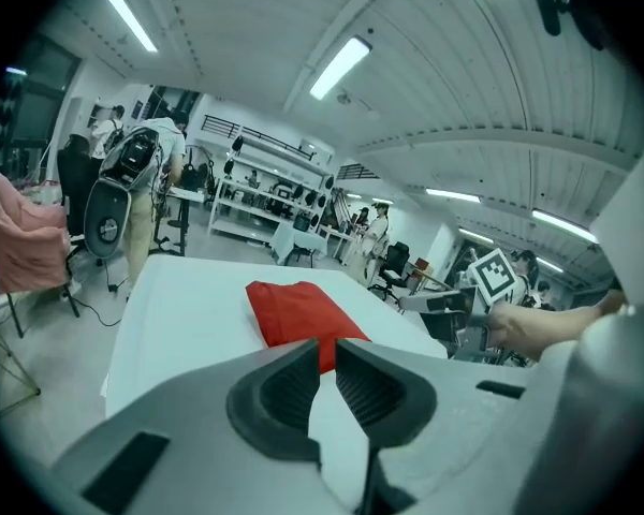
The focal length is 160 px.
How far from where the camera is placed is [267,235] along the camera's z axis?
10.999ft

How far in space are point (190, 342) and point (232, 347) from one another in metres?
0.070

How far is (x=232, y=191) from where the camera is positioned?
348.4 cm

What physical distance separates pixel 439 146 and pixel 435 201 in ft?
9.386

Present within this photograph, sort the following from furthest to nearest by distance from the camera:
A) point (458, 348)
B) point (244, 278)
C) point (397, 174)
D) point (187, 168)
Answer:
point (397, 174)
point (187, 168)
point (244, 278)
point (458, 348)

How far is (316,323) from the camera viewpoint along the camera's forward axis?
11.87 inches

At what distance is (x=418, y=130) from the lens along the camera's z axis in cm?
194.7

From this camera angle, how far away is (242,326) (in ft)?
0.946

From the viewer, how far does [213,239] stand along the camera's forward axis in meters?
2.499

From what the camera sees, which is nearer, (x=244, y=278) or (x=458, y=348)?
(x=458, y=348)

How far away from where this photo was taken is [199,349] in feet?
0.658

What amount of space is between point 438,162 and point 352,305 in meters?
3.494

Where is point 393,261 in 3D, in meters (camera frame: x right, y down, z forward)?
(1.456, 0.074, 3.141)

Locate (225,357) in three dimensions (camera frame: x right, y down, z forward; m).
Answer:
(-0.154, 0.160, 0.212)

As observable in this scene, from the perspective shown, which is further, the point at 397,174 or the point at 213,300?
the point at 397,174

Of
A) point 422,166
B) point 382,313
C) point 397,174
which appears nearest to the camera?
point 382,313

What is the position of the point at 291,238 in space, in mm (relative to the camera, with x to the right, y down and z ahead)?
(-438, -271, 2290)

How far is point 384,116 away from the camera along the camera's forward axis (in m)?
1.991

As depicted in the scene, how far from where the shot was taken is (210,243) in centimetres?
234.2

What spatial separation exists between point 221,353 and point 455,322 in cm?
38.4

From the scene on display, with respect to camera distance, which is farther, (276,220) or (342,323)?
(276,220)

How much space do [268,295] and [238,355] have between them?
122 millimetres

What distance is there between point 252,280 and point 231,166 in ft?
9.140
